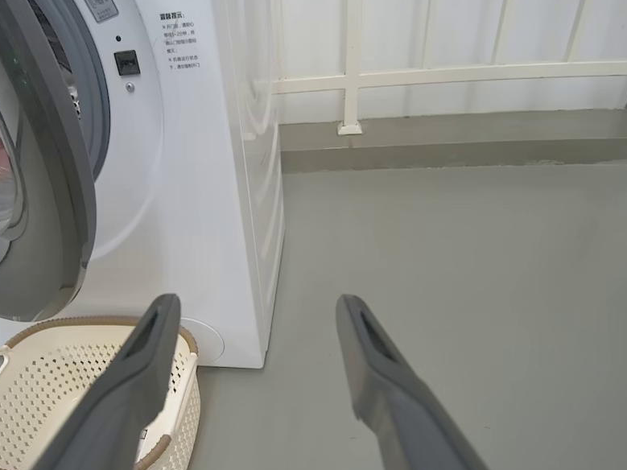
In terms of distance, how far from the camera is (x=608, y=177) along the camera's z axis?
1086mm

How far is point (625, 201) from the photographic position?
98.5cm

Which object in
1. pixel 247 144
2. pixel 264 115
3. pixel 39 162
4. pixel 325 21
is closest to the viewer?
pixel 39 162

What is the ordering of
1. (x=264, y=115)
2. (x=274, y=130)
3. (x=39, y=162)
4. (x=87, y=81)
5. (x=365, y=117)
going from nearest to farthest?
(x=39, y=162), (x=87, y=81), (x=264, y=115), (x=274, y=130), (x=365, y=117)

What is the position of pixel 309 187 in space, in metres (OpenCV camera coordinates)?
(-0.015, -0.129, 1.111)

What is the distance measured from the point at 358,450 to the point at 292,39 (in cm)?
103.3

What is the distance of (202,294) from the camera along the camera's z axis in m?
0.503

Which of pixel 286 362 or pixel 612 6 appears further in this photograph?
pixel 612 6

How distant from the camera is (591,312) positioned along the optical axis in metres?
0.709

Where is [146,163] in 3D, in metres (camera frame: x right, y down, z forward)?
(-0.183, -0.079, 0.413)

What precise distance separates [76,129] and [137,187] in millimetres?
190

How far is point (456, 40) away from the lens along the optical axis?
1165mm

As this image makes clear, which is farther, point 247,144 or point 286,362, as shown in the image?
point 286,362

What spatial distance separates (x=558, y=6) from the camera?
1125mm

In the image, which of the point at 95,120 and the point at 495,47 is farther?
the point at 495,47

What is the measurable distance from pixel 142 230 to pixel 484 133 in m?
1.074

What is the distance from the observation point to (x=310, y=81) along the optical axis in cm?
112.4

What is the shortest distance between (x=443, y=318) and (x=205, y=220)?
45.5 cm

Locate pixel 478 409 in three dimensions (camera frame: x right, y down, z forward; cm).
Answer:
(21.6, 23.3, 56.4)

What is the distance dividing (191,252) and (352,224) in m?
0.542

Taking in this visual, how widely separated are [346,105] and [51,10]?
0.916 metres

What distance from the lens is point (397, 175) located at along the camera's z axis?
3.754 feet

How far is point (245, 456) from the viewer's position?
1.643ft
